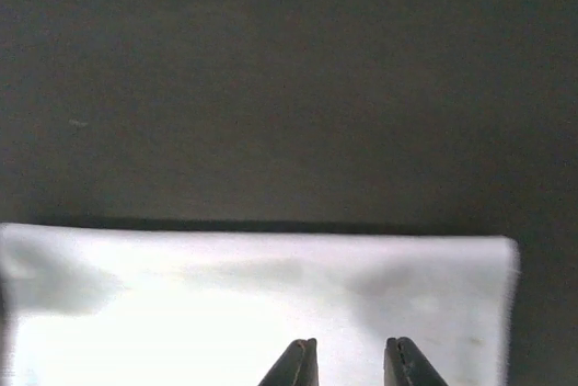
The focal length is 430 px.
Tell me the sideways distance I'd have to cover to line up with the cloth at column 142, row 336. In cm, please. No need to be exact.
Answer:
6cm to the left.
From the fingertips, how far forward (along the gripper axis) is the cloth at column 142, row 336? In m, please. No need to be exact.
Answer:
0.02m.
